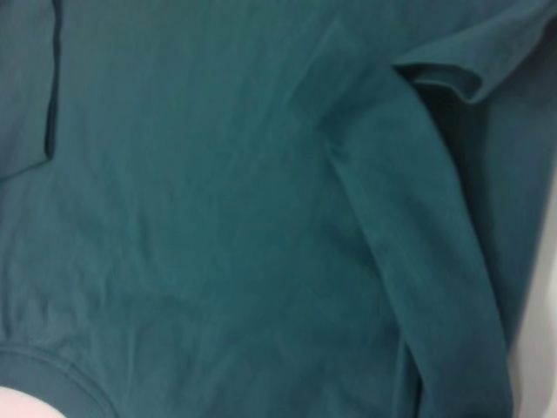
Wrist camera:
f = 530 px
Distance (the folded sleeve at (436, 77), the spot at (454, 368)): 10.7 cm
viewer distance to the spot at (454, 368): 19.6 cm
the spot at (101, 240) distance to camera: 32.8 cm
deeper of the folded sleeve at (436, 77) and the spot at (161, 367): the spot at (161, 367)
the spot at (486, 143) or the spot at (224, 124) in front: the spot at (486, 143)
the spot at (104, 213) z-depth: 33.5 cm
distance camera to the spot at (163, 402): 26.8 cm
